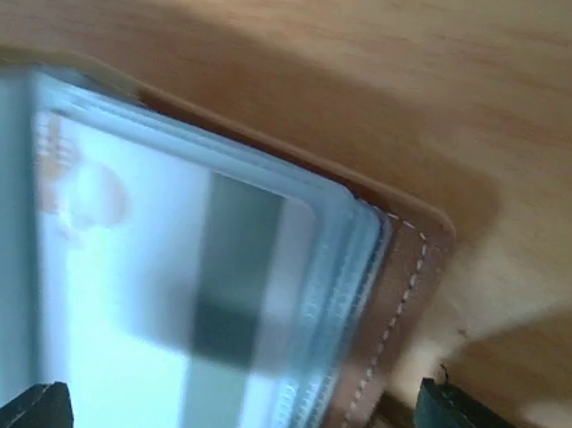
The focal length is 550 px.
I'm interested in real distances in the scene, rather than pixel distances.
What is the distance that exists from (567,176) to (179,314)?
7.4cm

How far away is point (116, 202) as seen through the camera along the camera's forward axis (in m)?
0.109

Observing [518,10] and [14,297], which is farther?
[14,297]

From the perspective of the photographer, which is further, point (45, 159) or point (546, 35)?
point (45, 159)

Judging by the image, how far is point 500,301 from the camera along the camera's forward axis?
0.284ft

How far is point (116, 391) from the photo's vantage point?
5.21 inches

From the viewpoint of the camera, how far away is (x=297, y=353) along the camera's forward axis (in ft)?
0.330

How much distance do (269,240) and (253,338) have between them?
0.070 ft

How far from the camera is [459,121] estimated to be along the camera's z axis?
0.267ft

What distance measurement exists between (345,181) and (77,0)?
74 millimetres

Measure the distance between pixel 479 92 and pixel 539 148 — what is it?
0.036 feet

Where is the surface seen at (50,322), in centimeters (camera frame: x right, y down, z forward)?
(-6.0, 2.8, 13.6)

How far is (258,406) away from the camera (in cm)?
10.9

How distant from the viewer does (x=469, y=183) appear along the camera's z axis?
0.083 meters

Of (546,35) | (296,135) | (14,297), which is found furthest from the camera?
(14,297)

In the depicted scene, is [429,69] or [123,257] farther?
[123,257]

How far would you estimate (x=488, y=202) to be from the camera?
0.271 feet

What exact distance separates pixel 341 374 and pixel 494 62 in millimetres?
59

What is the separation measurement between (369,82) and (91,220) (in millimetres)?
65

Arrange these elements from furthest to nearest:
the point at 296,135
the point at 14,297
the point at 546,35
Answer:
the point at 14,297 → the point at 296,135 → the point at 546,35

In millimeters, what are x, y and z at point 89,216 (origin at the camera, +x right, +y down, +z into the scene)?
(-42, 1, 115)

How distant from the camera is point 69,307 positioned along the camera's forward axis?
13.0 cm

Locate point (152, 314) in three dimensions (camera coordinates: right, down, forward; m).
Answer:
(-0.029, 0.022, 0.115)
